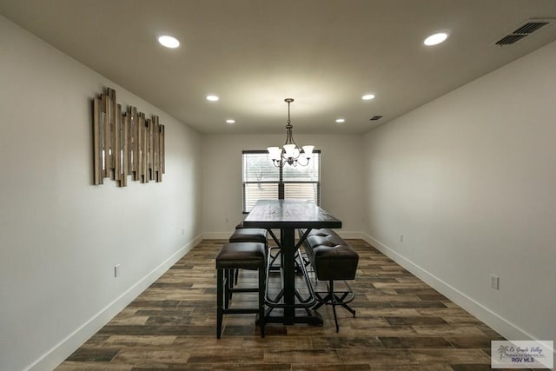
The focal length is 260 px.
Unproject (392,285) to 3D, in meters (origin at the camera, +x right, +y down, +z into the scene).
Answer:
(1.45, 1.27, 3.29)

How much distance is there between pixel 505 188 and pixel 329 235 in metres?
1.62

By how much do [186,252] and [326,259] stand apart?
3201mm

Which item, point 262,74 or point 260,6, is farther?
point 262,74

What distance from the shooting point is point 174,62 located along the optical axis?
7.01 ft

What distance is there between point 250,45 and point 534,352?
3.10m

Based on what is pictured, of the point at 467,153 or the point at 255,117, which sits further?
the point at 255,117

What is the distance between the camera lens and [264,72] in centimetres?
232

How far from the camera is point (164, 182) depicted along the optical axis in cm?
381

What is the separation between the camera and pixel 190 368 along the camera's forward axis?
6.13ft

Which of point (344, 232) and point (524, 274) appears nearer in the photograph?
point (524, 274)

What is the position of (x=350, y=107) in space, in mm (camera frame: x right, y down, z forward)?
(982, -1058, 3508)

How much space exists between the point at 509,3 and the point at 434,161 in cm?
201

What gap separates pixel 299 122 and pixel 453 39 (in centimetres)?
282

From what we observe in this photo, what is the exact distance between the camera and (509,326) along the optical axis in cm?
219

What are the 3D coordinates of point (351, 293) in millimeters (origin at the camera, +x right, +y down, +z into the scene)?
(818, 1200, 2887)

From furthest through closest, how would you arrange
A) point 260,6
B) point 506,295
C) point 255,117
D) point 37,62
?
point 255,117 > point 506,295 > point 37,62 > point 260,6

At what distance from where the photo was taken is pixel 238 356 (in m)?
1.99

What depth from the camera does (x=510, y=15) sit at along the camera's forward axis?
152 centimetres

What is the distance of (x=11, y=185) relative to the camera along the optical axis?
1.59m

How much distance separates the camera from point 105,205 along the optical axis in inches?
96.6

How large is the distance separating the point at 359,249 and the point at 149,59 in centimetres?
442

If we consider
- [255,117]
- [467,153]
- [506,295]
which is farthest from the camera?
[255,117]
